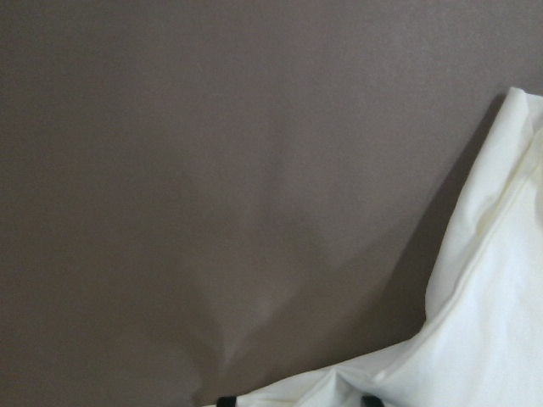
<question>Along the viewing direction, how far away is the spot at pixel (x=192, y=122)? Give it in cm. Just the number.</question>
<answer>16.4</answer>
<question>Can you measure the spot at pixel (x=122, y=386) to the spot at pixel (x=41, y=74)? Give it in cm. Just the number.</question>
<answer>12.8</answer>
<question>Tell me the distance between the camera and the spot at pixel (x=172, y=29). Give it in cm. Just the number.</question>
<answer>16.3</answer>
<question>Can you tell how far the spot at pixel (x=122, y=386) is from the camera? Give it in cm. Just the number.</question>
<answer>15.9</answer>
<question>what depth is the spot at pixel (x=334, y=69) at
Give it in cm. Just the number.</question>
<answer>17.6</answer>
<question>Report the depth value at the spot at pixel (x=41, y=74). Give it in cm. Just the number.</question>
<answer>15.3</answer>
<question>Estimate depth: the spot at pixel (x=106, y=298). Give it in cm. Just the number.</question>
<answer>15.8</answer>
